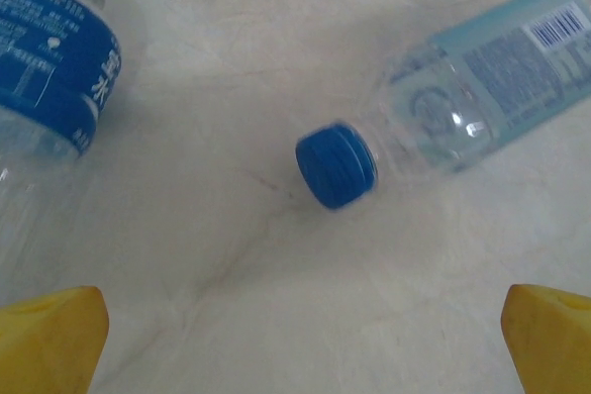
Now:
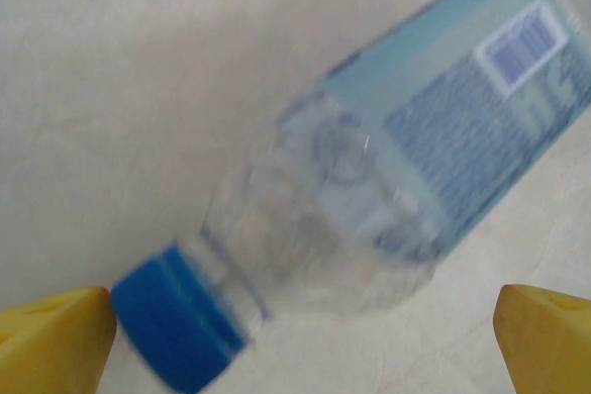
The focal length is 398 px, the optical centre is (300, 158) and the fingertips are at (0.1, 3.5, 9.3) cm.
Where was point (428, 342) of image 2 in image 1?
[491, 253]
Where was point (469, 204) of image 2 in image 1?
[515, 108]
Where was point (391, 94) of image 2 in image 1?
[468, 43]
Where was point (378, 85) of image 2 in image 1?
[461, 38]
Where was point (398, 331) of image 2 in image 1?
[467, 240]
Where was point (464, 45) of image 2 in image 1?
[517, 23]
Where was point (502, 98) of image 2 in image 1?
[541, 52]
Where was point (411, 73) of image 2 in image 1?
[482, 34]
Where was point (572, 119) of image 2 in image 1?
out of view
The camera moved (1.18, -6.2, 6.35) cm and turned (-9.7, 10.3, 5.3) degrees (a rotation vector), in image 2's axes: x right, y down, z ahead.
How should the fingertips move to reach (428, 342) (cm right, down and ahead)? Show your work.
In image 1: (491, 253)
Lens distortion: small
Without the rotation = (491, 253) rotated by (9.7, -10.3, -5.3) degrees = (410, 167)
Disparity in y = 167 - 342 = -175 px
Pixels from centre = 167 - 158 = 9 px
Depth = (focal length * move down - pixels from centre * move ahead) / disparity = (398 * (-6.2) - 9 * 6.35) / (-175) = (-2467.6 - 57.15) / (-175) = -2524.75 / (-175) = 14.4 cm
Right of the camera = (x - centre x) * depth / focal length = (428 - 300) * 14.4 / 398 = 4.6 cm
Down from the camera = (y - centre y) * depth / focal length = (342 - 158) * 14.4 / 398 = 6.7 cm
Offset = (right, down, depth) - fingertips = (4.6, 6.7, 14.4) - (0.1, 3.5, 9.3) = (4.5, 3.2, 5.1) cm
Between the fingers? no
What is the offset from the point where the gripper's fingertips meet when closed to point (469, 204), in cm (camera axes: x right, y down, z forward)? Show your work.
In image 1: (515, 108)
Lens distortion: small
Without the rotation = (515, 108) rotated by (9.7, -10.3, -5.3) degrees = (428, 28)
Disparity in y = 28 - 204 = -176 px
Pixels from centre = 28 - 158 = -130 px
Depth = (focal length * move down - pixels from centre * move ahead) / disparity = (398 * (-6.2) - (-130) * 6.35) / (-176) = (-2467.6 - (-825.5)) / (-176) = -1642.1 / (-176) = 9.3 cm
Right of the camera = (x - centre x) * depth / focal length = (469 - 300) * 9.3 / 398 = 3.9 cm
Down from the camera = (y - centre y) * depth / focal length = (204 - 158) * 9.3 / 398 = 1.1 cm
Offset = (right, down, depth) - fingertips = (3.9, 1.1, 9.3) - (0.1, 3.5, 9.3) = (3.8, -2.4, 0.0) cm
Between the fingers? no
